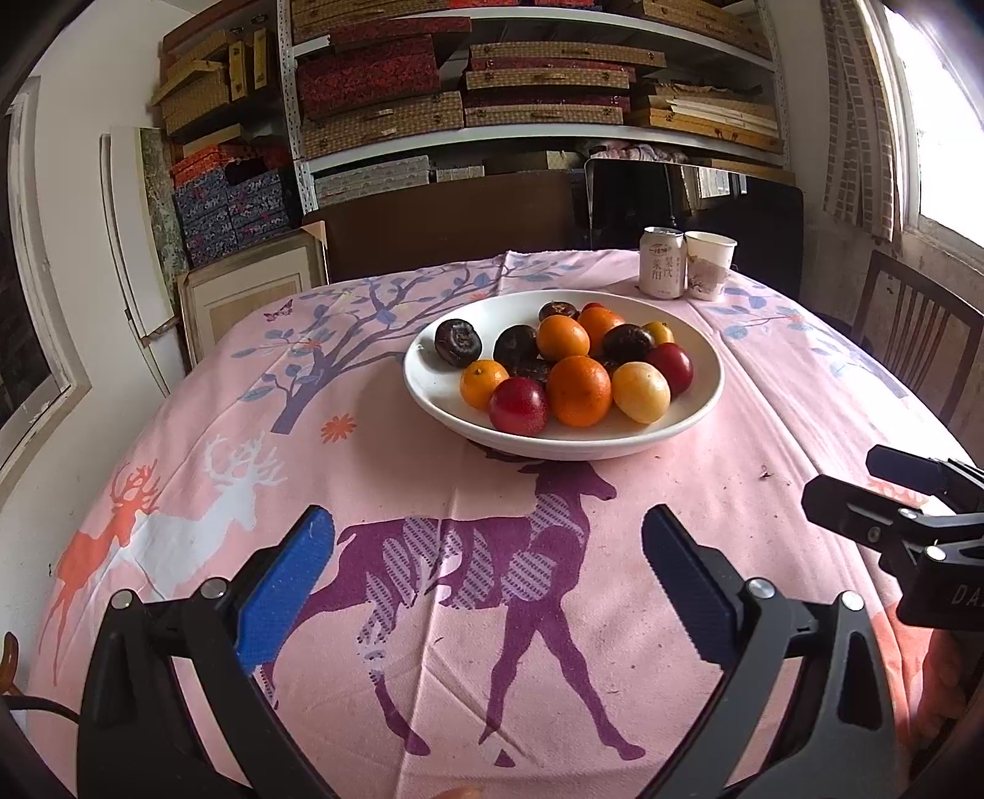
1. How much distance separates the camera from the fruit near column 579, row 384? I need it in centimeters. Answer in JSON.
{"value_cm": 22.7}
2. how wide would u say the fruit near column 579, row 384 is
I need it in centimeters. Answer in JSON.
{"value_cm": 4.1}
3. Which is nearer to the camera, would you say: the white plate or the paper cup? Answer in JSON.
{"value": "white plate"}
